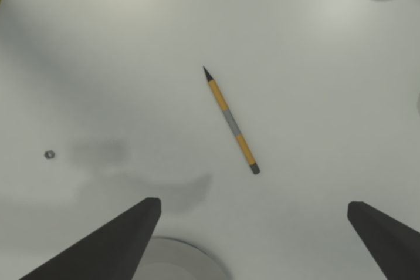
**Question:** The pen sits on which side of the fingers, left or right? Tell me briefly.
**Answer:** Going by the photo, left.

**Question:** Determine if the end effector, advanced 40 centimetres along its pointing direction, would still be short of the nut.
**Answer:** no

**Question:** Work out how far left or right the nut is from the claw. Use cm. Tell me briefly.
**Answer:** Should be 23.2 centimetres to the left.

